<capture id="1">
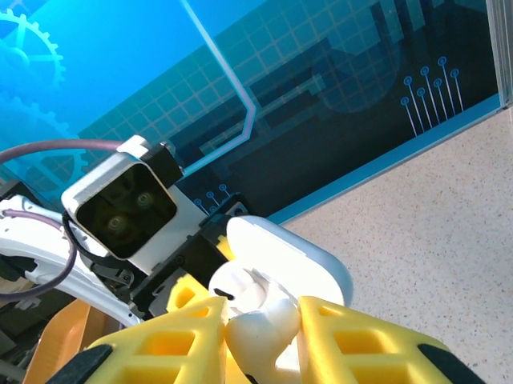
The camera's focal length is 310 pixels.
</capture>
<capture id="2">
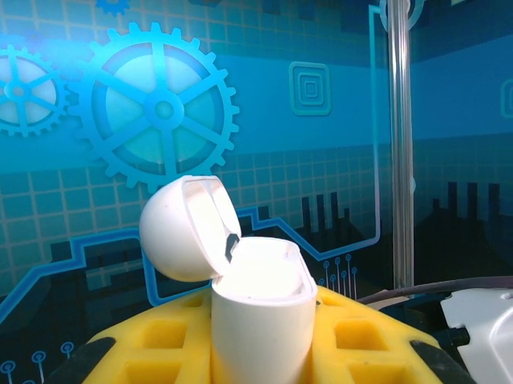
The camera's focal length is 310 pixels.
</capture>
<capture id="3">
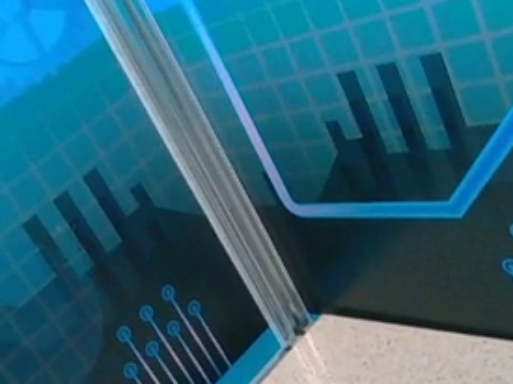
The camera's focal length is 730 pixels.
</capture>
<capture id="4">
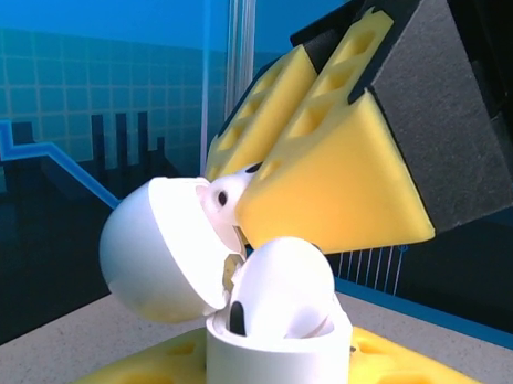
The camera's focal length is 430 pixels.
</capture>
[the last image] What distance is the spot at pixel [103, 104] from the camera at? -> It's 64.3 cm away.
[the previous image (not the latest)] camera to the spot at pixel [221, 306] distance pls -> The depth is 89.6 cm.
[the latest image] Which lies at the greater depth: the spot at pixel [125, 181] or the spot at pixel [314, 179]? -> The more distant is the spot at pixel [125, 181].
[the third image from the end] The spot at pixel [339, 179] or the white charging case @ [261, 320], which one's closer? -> the white charging case @ [261, 320]
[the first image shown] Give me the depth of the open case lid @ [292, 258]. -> 10.5 cm, roughly.
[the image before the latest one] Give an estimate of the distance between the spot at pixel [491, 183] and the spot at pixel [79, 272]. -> Roughly 41.5 cm in a straight line.
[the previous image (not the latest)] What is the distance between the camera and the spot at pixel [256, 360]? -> About 90.3 cm.
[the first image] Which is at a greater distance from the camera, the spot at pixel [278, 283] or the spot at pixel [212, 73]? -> The spot at pixel [212, 73] is further.
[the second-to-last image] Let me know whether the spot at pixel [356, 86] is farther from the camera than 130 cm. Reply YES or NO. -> NO
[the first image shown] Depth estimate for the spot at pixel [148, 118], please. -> Estimated at 64.6 cm.
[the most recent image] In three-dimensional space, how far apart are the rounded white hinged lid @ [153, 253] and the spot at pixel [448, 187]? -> Around 6.4 cm.
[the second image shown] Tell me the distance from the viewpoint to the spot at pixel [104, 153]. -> Maybe 50.0 cm.
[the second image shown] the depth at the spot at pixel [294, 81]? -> Somewhere near 67.4 cm.
